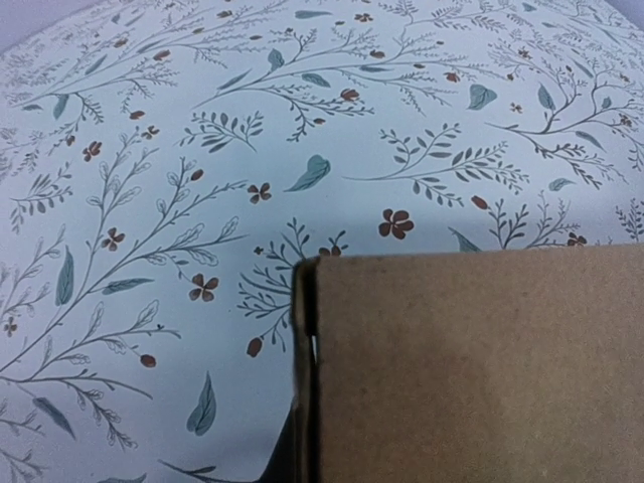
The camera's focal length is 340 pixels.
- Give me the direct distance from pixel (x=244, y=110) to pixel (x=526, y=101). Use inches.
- around 8 inches
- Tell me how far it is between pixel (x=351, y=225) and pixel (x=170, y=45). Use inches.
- around 9 inches
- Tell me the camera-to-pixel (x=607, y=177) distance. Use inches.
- around 7 inches
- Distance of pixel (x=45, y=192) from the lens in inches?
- around 7 inches
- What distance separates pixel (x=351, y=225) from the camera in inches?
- around 6 inches
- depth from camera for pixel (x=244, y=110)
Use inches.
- around 8 inches
